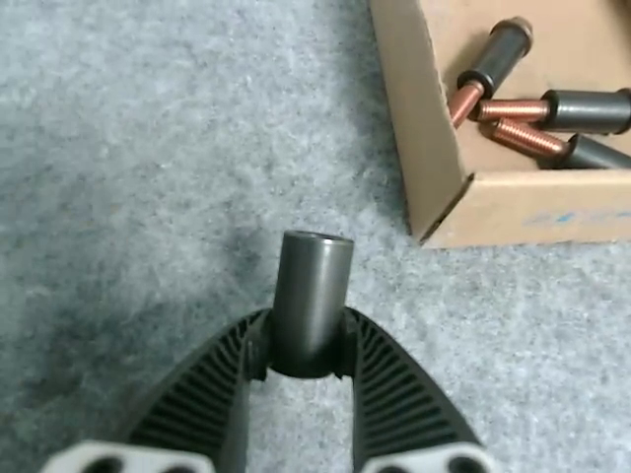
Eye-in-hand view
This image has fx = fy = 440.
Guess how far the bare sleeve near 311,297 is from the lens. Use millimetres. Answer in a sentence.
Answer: Along the camera's viewing axis, the bare sleeve near 311,297 is 114 mm out.
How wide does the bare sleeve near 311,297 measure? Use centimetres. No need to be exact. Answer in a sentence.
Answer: The bare sleeve near 311,297 is approximately 2 cm in width.
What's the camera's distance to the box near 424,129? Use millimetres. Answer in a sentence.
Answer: The z-distance from the camera to the box near 424,129 is 159 mm.
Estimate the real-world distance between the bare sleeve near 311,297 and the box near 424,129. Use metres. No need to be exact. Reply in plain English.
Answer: Straight-line distance, the bare sleeve near 311,297 to the box near 424,129: 0.08 m.
